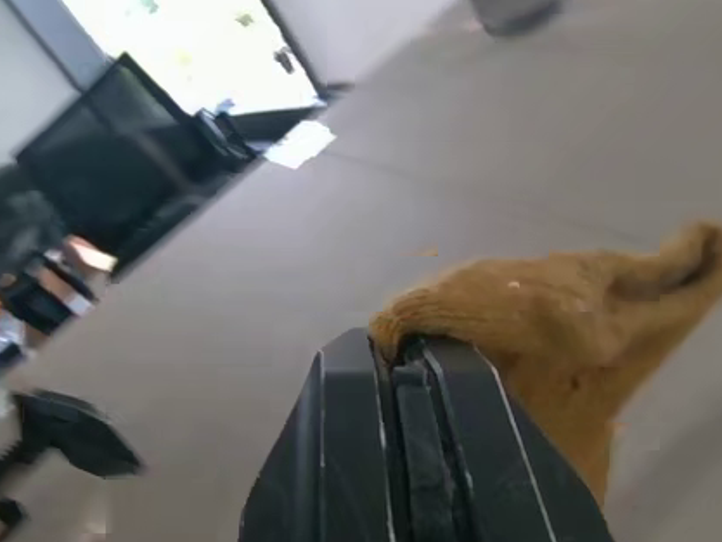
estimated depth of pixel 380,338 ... 3.4 in
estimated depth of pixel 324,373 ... 2.9 in
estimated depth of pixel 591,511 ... 2.4 in
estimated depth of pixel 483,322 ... 3.6 in
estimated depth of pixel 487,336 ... 3.6 in
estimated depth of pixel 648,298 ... 4.5 in
